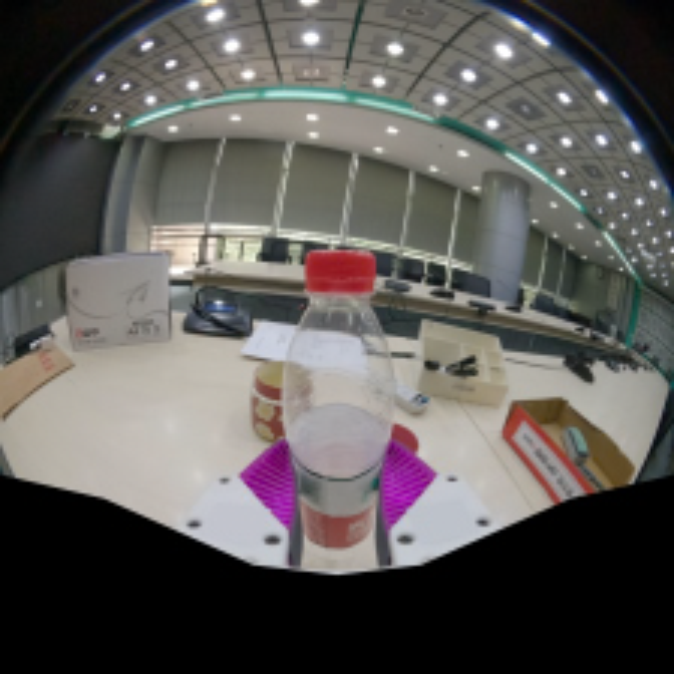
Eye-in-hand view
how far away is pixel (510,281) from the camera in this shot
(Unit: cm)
Approx. 374.1 centimeters
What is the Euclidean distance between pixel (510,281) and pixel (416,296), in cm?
Approx. 311.2 centimeters
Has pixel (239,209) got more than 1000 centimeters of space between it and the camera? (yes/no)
No
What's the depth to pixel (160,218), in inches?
Approx. 152.8 inches
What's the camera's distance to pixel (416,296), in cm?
Approx. 183.5 centimeters
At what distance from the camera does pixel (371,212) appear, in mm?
Approx. 4938 millimeters
